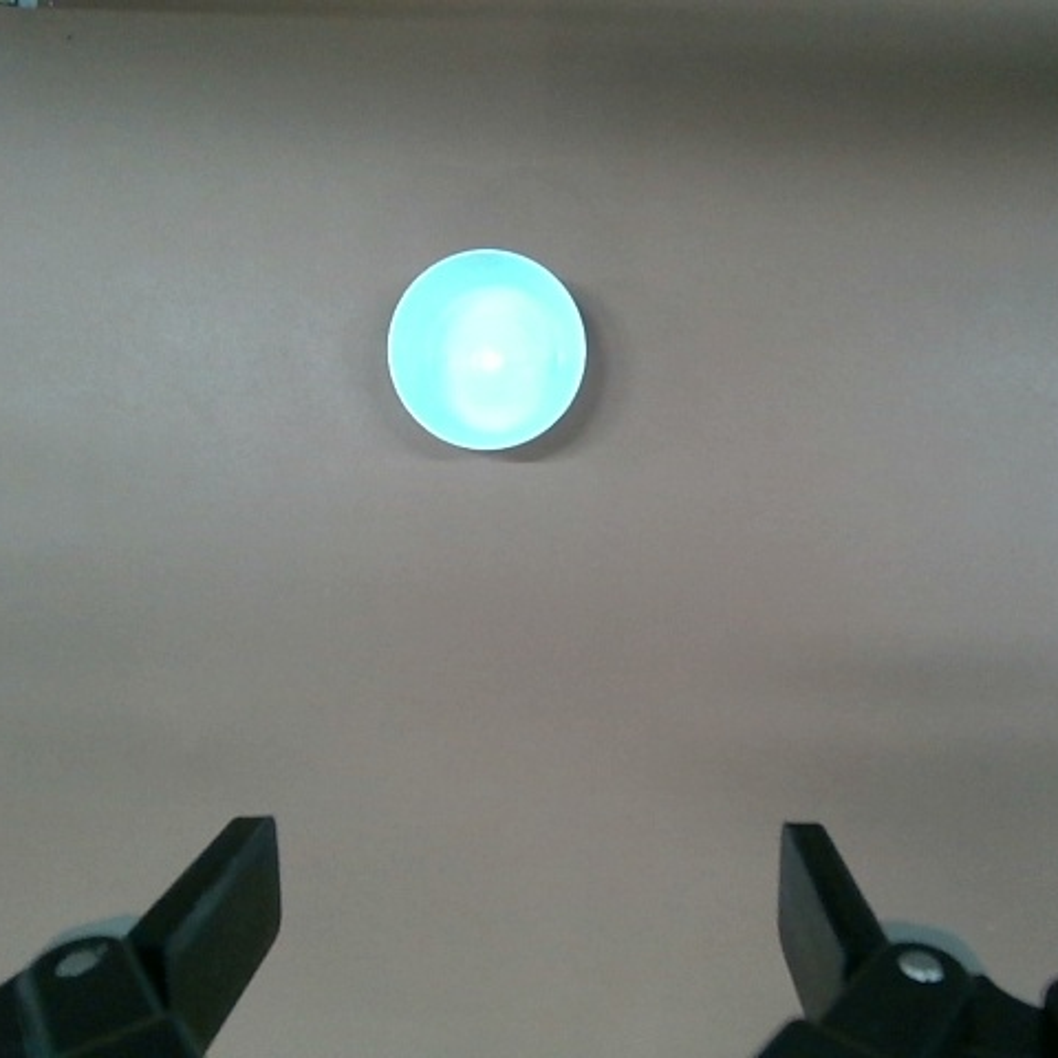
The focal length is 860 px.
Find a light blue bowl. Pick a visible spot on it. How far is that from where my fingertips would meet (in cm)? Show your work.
Where the fingertips would meet: at (537, 843), depth ≈ 16.4 cm
Light blue bowl: at (488, 342), depth ≈ 55.3 cm
Forward = object depth - fingertip depth = 55.3 - 16.4 = 38.9 cm
Right of the fingertips ≈ -5.8 cm
Down from the fingertips ≈ -18.3 cm
Straight-line distance = sqrt(forward^2 + right^2 + down^2) = sqrt(38.9^2 + (-5.8)^2 + (-18.3)^2) = 43.4 cm
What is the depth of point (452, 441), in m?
0.54
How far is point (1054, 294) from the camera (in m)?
0.55
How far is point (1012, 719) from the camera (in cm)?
56.5
